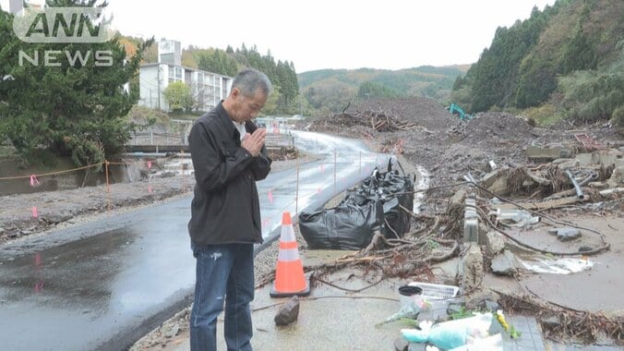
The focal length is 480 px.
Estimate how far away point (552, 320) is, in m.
3.86
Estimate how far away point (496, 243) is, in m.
5.71
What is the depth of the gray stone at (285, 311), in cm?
416.4
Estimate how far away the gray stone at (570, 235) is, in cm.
713.7
